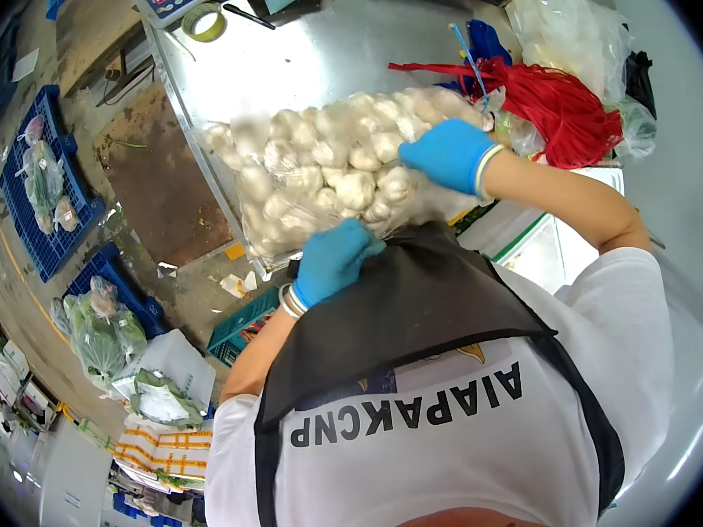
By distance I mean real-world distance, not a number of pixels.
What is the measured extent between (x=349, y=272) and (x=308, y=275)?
2.00 inches

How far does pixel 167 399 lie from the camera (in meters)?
1.139

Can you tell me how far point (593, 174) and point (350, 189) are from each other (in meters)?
0.761

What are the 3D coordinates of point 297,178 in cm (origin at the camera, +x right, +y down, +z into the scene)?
(-7.7, -12.3, 37.2)

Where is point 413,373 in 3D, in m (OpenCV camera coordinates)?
(0.045, 0.080, 0.182)

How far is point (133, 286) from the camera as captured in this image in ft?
4.440

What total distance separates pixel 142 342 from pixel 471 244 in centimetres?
187.2

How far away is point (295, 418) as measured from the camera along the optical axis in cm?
18.1

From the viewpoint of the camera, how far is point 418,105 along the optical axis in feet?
1.249

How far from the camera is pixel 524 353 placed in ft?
0.495

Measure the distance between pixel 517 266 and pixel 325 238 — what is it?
2.976 ft

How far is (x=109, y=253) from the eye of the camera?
1.296 metres

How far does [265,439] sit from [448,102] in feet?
1.675

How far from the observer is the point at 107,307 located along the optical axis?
3.762 ft

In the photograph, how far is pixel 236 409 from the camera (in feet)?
0.836

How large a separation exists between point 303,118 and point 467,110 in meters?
0.272

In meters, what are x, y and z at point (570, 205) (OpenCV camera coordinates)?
(0.256, -0.067, 0.232)

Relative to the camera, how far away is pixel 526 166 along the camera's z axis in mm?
239
